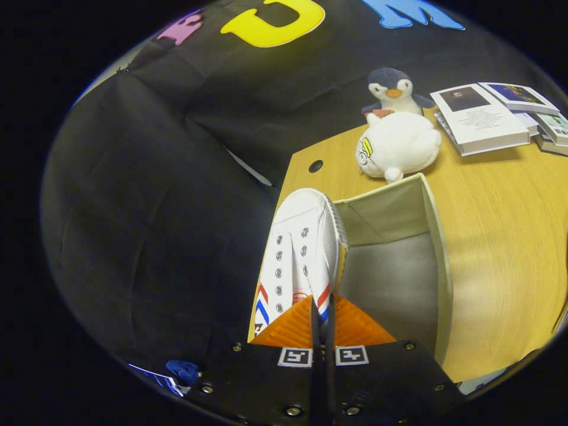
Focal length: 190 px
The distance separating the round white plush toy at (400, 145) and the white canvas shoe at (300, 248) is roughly 30.0 centimetres.
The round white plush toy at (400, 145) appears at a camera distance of 29.4 centimetres.
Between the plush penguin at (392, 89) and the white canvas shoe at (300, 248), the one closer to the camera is the white canvas shoe.
